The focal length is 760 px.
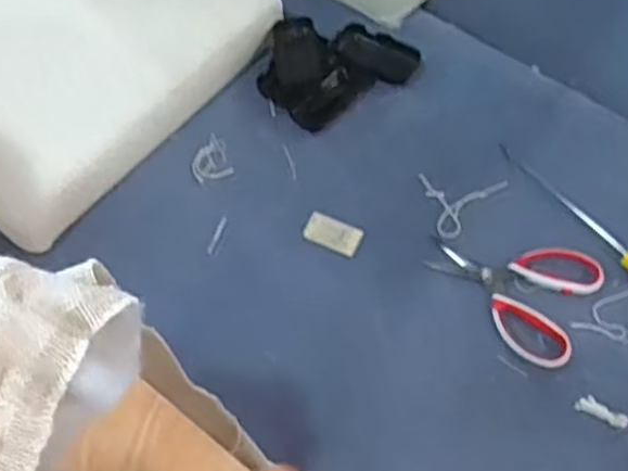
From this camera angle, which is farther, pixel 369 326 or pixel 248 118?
pixel 248 118

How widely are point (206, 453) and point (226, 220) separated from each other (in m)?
0.379

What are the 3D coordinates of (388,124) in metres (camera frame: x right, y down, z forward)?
(0.091, -0.135, 0.948)

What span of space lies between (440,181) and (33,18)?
53.5cm

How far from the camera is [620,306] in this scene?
31.74 inches

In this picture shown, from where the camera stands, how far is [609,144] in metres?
0.939

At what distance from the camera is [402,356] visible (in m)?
0.776

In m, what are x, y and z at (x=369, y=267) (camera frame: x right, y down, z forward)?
(0.060, 0.036, 0.837)

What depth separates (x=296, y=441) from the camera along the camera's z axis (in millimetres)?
730

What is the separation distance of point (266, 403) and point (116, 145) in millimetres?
339

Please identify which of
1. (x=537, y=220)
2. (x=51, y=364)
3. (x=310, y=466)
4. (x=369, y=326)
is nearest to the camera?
(x=51, y=364)

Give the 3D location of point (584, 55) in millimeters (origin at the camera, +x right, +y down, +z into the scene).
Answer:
(366, -242, 1068)

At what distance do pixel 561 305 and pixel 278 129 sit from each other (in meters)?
0.384

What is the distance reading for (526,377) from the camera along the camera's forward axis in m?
0.770

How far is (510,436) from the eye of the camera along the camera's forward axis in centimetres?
73.9

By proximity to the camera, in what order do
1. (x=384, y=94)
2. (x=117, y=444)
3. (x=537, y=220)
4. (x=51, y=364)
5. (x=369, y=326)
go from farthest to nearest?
1. (x=384, y=94)
2. (x=537, y=220)
3. (x=369, y=326)
4. (x=117, y=444)
5. (x=51, y=364)

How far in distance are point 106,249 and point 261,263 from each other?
17.9 centimetres

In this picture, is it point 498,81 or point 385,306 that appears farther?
point 498,81

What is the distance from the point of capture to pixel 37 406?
1.227 feet

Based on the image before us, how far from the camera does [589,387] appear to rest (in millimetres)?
761

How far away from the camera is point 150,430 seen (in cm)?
49.1

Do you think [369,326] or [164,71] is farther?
[164,71]

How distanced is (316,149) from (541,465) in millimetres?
436
